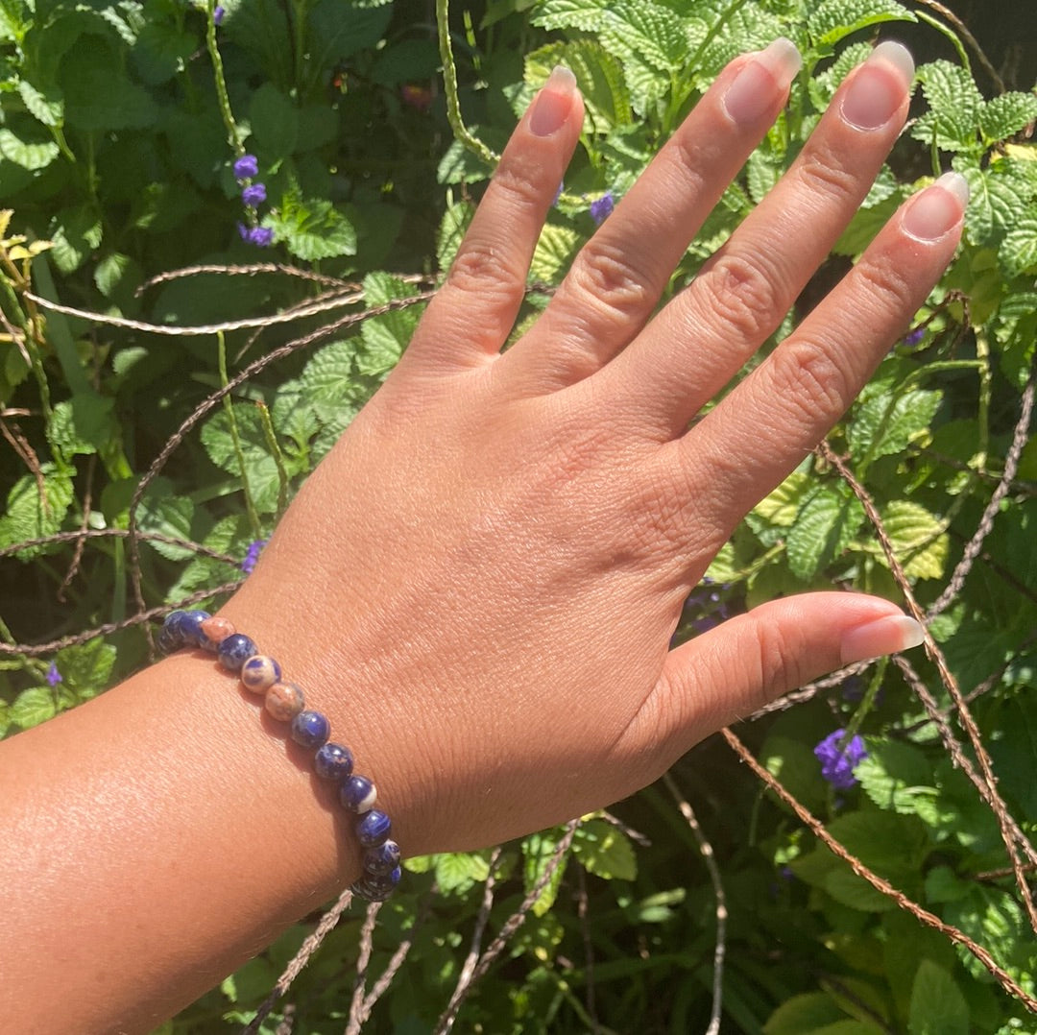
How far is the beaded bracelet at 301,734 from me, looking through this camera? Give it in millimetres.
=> 282
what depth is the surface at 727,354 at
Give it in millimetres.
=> 310
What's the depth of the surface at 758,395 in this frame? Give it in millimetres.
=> 306
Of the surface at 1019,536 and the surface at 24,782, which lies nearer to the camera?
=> surface at 24,782
